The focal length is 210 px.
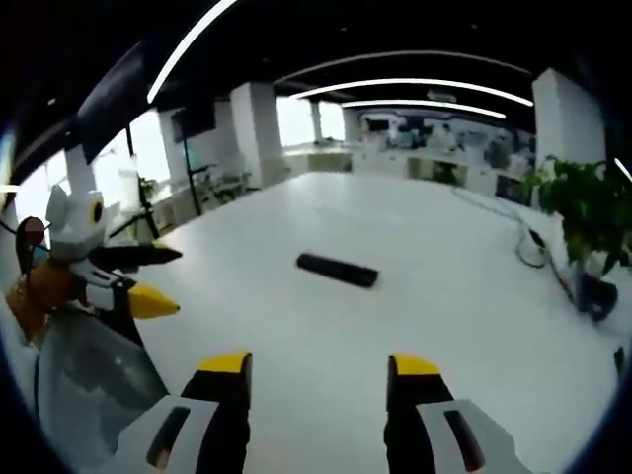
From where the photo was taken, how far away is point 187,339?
24.9 centimetres

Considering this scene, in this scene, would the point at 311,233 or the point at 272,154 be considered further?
the point at 272,154

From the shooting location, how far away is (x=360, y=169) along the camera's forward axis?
2598mm

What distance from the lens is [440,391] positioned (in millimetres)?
63

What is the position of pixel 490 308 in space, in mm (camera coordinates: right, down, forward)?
(279, 92, 243)

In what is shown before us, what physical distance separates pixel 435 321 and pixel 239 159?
376.0cm

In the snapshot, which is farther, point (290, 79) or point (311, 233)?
point (290, 79)

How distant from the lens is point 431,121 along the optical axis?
353.3 cm

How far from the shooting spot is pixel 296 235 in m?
0.51

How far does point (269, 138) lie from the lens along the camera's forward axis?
3.42 m

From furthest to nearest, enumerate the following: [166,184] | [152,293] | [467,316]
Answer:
[166,184]
[467,316]
[152,293]

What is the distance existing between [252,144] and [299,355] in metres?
3.86

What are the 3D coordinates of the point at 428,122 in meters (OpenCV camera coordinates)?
(2.496, -2.932, 3.590)

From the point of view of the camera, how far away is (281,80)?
123.57 inches

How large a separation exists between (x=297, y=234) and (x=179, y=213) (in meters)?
1.96

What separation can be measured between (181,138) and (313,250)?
191.2cm

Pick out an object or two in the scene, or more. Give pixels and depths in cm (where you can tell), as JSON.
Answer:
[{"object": "remote control", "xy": [339, 270], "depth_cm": 35.4}, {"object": "trailing cable", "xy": [527, 242]}]

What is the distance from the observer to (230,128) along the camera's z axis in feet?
10.42
